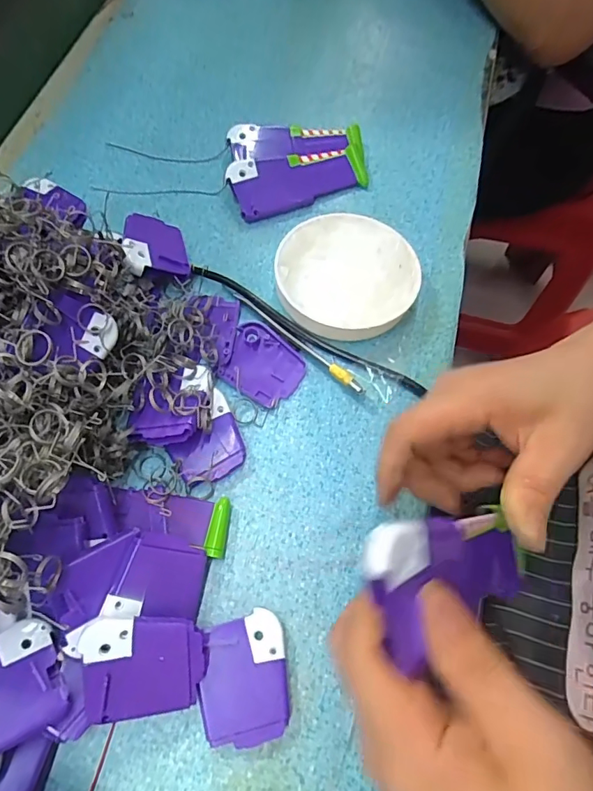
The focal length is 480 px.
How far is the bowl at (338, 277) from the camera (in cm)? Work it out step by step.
Edges: (274, 276), (421, 276)
Actual size: about 11.3 cm
Apparent size = 421 - 274 = 147 px
Distance from the camera = focal length * actual size / apparent size = 480 * 11.3 / 147 = 36.9 cm
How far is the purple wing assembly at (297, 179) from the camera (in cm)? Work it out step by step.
Edges: (225, 174), (368, 174)
Actual size: about 12.9 cm
Apparent size = 368 - 225 = 143 px
Distance from the camera = focal length * actual size / apparent size = 480 * 12.9 / 143 = 43.3 cm
